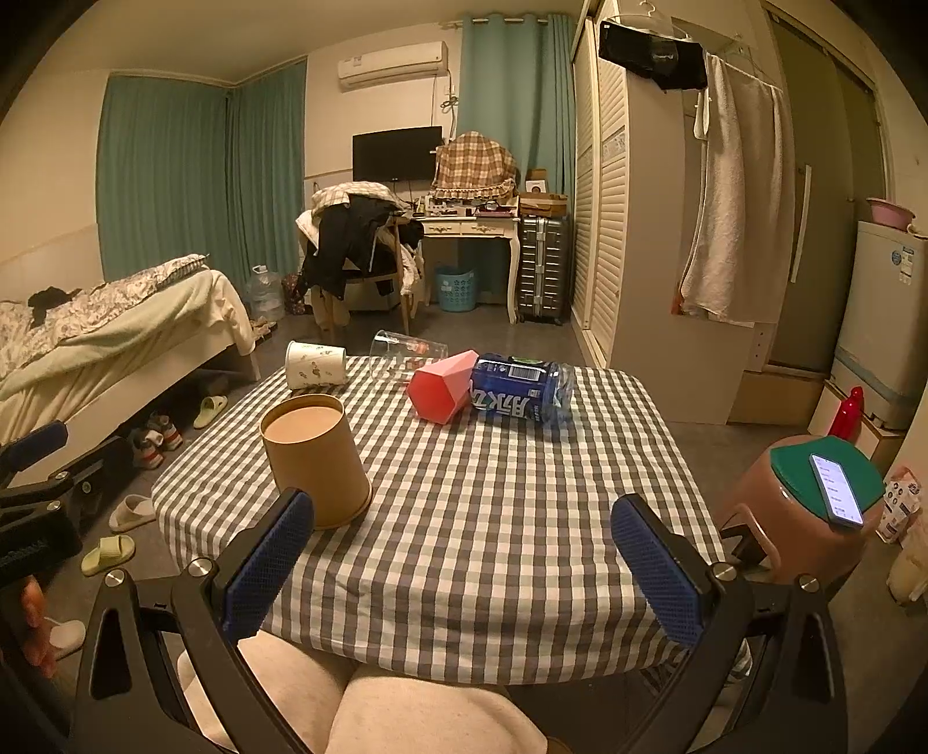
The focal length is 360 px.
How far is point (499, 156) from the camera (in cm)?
214.0
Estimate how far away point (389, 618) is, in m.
0.21
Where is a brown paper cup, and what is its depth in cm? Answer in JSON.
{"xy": [323, 467], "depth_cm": 25.0}
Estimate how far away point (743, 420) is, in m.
1.23
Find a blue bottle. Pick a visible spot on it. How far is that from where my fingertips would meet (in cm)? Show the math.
Where the fingertips would meet: pixel (467, 488), depth ≈ 12.9 cm
Blue bottle: pixel (507, 385), depth ≈ 38.7 cm
Forward = object depth − fingertip depth = 38.7 − 12.9 = 25.8 cm
Right of the fingertips ≈ 4.5 cm
Down from the fingertips ≈ -4.0 cm
Distance = √(forward² + right² + down²) = √(25.8² + 4.5² + (-4.0)²) = 26.5 cm
